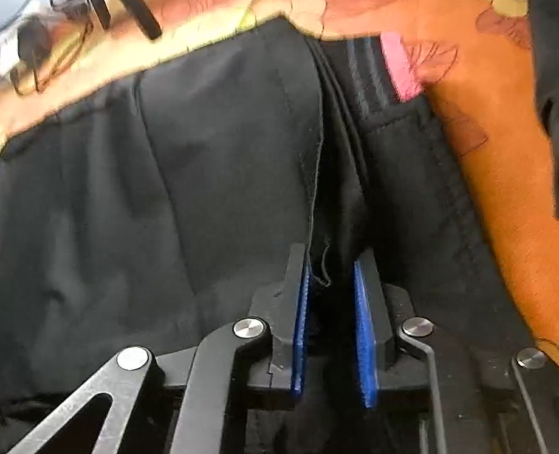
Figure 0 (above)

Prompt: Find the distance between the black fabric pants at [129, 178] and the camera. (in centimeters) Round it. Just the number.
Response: 19

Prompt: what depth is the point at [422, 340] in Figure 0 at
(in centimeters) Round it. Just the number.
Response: 7

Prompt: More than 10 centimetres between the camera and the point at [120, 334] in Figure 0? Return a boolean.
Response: true

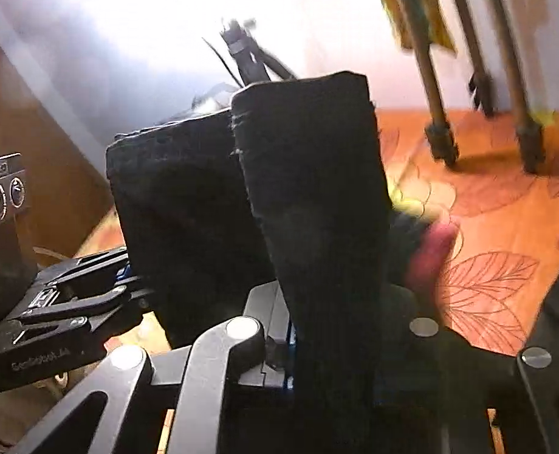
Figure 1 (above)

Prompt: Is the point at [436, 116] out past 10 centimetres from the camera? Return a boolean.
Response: true

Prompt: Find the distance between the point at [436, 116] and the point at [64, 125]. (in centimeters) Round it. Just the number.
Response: 189

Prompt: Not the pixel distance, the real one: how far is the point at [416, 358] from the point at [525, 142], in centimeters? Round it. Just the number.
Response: 27

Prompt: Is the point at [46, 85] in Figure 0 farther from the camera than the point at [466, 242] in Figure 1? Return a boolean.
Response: true

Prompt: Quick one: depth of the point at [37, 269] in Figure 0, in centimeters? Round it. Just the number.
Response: 20

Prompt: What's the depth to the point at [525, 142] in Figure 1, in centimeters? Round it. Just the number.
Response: 26

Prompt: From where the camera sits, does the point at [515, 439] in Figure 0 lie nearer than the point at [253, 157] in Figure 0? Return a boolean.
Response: true

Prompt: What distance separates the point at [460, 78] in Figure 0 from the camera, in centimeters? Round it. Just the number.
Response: 16

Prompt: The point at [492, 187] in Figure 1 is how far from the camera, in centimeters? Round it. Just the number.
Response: 29

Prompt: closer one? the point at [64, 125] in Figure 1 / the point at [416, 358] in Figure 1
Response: point at [416, 358] in Figure 1

